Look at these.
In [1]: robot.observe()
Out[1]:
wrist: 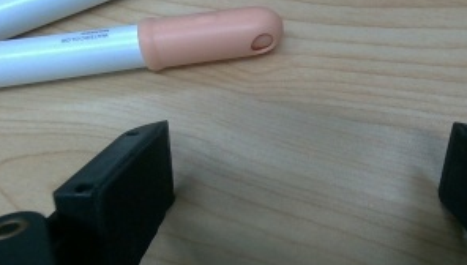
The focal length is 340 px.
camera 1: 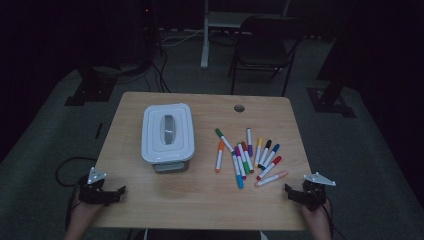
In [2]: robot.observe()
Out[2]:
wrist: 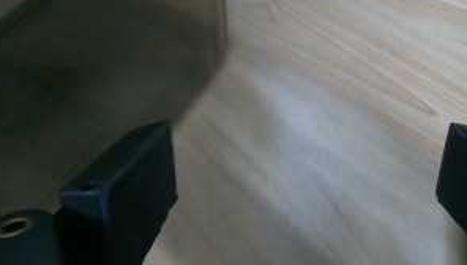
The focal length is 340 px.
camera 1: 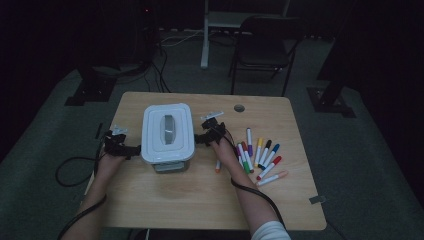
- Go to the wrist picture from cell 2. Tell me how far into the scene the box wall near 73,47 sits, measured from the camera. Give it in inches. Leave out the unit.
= 7.4
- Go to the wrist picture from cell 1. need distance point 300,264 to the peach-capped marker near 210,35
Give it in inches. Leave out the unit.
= 2.9
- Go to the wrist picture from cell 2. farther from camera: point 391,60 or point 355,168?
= point 391,60
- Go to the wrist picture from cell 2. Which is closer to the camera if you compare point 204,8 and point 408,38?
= point 408,38
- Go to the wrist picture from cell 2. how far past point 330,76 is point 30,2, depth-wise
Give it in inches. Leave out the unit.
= 1.9
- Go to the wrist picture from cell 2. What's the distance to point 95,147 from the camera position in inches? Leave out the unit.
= 6.3
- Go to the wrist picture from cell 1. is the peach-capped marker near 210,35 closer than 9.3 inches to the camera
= yes
